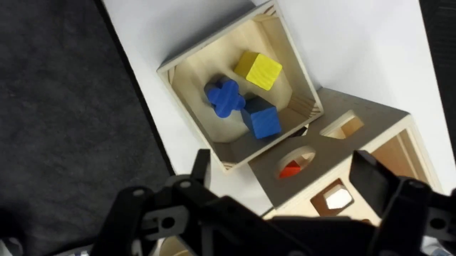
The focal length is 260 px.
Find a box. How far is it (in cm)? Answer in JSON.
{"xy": [257, 34], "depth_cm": 30.7}
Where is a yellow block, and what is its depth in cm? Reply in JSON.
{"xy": [258, 68], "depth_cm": 26.2}
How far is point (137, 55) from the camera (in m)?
0.29
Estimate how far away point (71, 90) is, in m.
0.29
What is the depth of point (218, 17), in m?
0.29
